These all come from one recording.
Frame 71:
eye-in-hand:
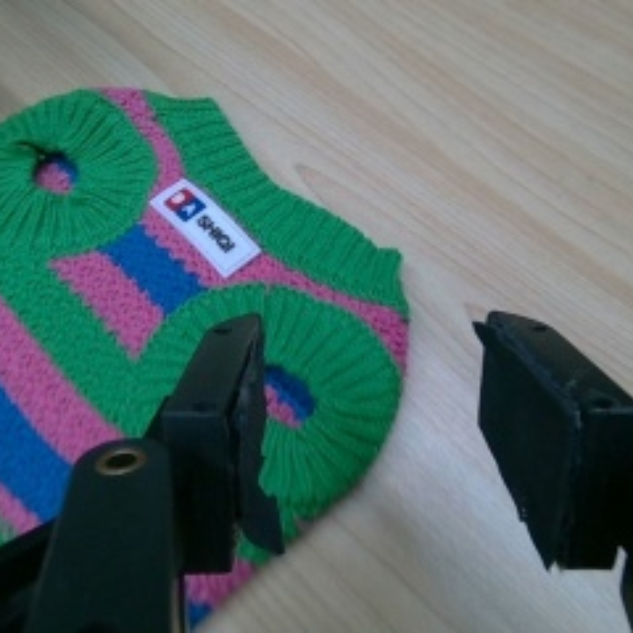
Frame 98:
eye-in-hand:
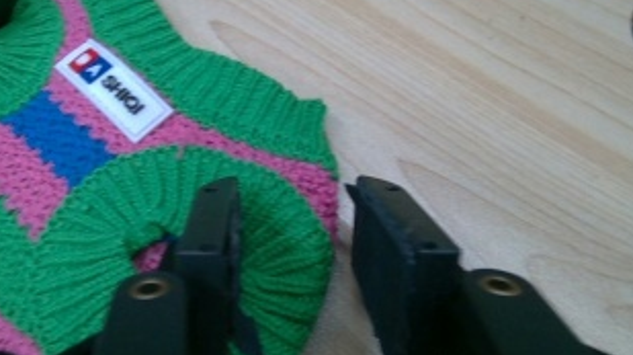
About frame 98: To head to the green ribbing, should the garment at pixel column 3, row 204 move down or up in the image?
up
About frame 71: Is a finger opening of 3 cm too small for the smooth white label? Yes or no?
no
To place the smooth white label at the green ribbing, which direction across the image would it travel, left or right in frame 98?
right
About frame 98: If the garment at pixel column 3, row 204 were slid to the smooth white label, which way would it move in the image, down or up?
up
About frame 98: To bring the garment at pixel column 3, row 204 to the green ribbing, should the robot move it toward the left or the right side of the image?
right
